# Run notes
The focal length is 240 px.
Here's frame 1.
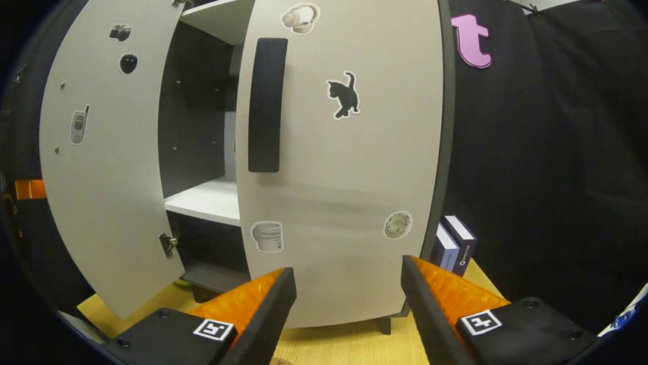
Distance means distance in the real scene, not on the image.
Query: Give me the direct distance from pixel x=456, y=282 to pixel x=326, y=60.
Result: Somewhere around 7.8 inches.
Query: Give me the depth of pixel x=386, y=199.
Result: About 7.9 inches.
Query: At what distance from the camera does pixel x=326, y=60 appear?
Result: Somewhere near 6.7 inches.
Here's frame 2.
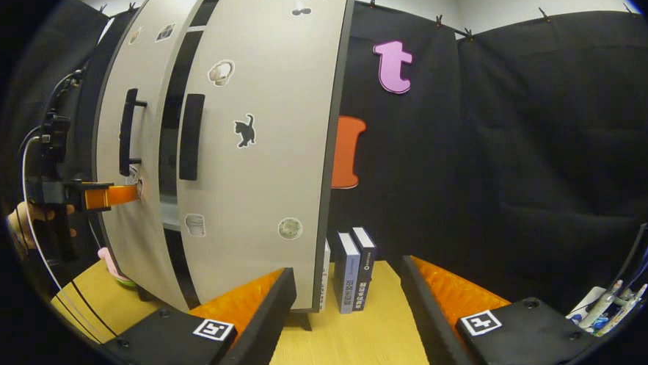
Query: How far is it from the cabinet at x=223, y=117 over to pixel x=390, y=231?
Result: approx 31.7 inches
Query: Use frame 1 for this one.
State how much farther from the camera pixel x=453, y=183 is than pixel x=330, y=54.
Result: 21.1 inches behind.
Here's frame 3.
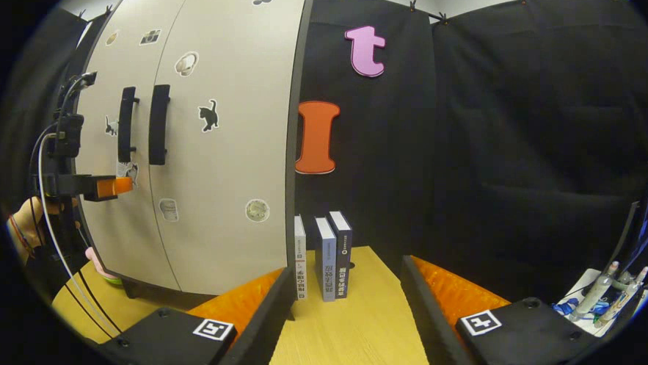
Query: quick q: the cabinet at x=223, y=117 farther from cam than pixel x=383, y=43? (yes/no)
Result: No
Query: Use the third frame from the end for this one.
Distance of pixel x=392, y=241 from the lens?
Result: Close to 8.4 inches.
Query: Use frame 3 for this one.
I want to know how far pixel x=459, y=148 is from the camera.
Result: It's about 32.1 inches away.
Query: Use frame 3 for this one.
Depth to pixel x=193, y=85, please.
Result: It's roughly 8.8 inches from the lens.
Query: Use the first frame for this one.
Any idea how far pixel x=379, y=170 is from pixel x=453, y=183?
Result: About 25.2 inches.
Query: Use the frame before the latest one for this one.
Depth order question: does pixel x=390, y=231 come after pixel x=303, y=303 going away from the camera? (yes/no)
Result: Yes
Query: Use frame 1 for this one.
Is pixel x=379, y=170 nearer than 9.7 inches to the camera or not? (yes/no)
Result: Yes
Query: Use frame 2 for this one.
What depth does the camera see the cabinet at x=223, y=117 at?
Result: The camera is 9.4 inches from the cabinet at x=223, y=117.
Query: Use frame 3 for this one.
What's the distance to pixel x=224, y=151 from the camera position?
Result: Roughly 9.7 inches.
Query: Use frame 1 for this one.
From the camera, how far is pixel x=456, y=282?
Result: Looks like 3.8 inches.
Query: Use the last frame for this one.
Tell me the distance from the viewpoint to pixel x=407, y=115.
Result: Close to 33.5 inches.
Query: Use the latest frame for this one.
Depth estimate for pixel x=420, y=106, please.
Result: Its depth is about 33.7 inches.
